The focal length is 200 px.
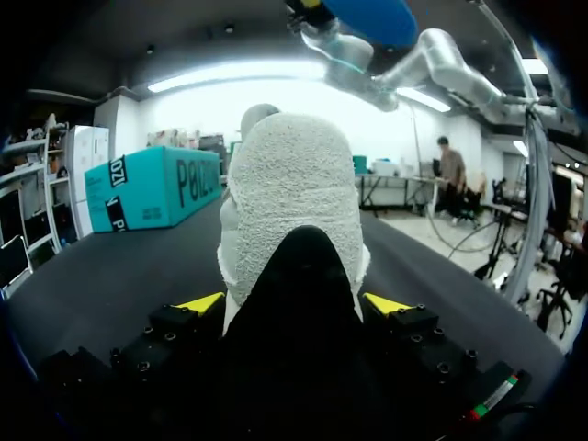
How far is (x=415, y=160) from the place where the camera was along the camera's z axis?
10.666 ft

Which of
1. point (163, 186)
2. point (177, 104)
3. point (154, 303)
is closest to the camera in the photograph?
point (154, 303)

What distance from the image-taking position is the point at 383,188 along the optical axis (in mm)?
3355

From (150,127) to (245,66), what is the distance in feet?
6.796

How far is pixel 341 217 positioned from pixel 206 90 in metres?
3.723

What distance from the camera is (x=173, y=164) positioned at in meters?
0.318

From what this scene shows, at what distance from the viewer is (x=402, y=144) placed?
3148 millimetres

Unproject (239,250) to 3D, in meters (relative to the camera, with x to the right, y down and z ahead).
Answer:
(-0.024, 0.011, 0.080)

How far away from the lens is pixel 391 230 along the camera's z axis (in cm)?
29.3

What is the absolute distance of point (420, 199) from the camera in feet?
11.135

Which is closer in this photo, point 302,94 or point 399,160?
point 302,94

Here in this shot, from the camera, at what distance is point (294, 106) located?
2806 millimetres

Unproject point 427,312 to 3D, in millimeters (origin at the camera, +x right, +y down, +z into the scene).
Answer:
(59, 39, 64)

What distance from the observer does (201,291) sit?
0.484ft

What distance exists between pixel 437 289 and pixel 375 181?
3.472 metres

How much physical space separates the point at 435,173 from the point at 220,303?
4.558 metres

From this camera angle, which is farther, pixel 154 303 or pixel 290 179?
pixel 154 303

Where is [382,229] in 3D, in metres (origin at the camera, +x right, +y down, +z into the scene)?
(0.146, 0.006, 0.300)

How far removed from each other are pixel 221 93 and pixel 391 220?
3614 millimetres

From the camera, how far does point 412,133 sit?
10.189 ft

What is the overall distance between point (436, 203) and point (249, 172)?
4.258 m

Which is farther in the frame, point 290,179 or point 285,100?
point 285,100

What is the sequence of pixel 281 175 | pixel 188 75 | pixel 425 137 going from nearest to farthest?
pixel 281 175
pixel 188 75
pixel 425 137
